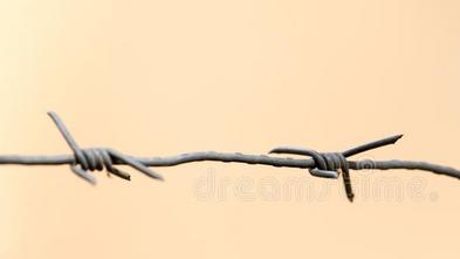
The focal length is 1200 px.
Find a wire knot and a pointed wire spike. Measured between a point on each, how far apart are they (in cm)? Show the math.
Wire knot: pixel (335, 161), depth ≈ 41.1 cm
Pointed wire spike: pixel (372, 145), depth ≈ 40.4 cm
Offset in the image plane ≈ 1.3 cm
Depth offset = 41.1 − 40.4 = 0.7 cm
Straight-line distance = √(offset in the image plane² + depth offset²) = √(1.3² + 0.7²) = 1.5 cm
